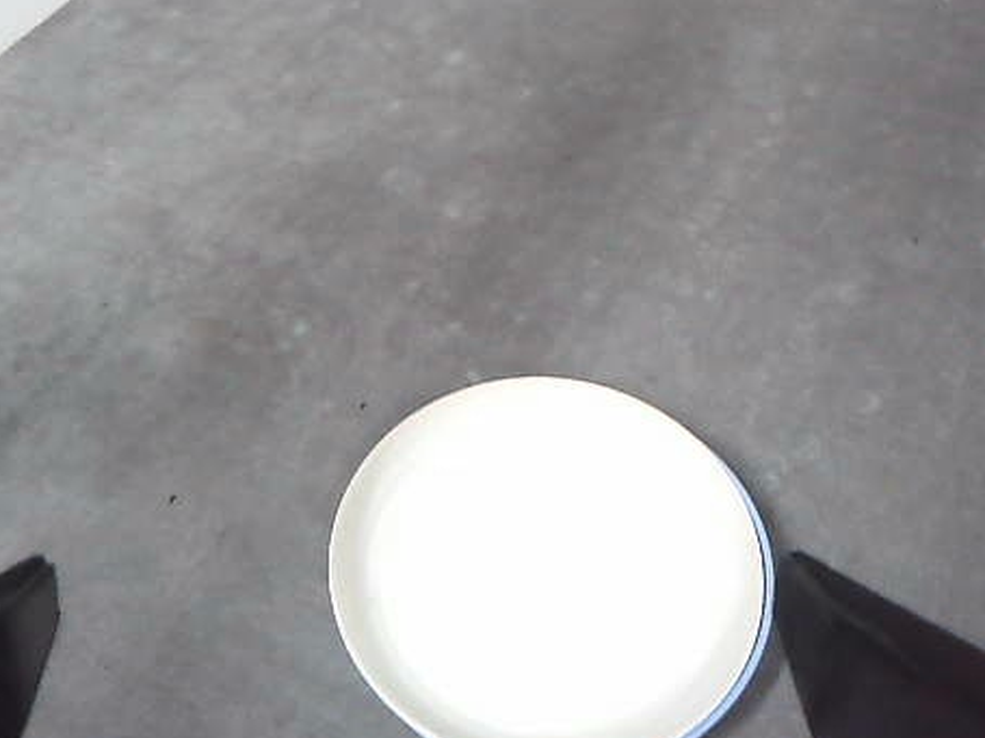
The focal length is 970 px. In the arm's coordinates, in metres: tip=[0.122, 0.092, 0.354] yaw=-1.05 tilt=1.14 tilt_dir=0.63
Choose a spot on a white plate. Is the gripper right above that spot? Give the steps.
White plate: at (555, 565)
Where the gripper would land: below the picture
Gap right in the picture: about -0.005 m
Gap up in the picture: about 0.192 m
Picture right, in the arm's axes = (cos(yaw), sin(yaw)) = (cos(-1.05), sin(-1.05)) = (0.498, -0.867)
Picture up, in the arm's axes = (-sin(yaw), cos(yaw)) = (0.867, 0.498)
Move = gap right * picture right + gap up * picture up = -0.005 * (0.498, -0.867) + 0.192 * (0.867, 0.498) = (0.164, 0.100) m
Goal = tip + move = (0.122, 0.092) + (0.164, 0.100) = (0.286, 0.192) m
Distance to move = sqrt(0.164^2 + 0.100^2) = 0.192 m
Lined up (within 0.02 m)? 0.192 >= 0.02, so no
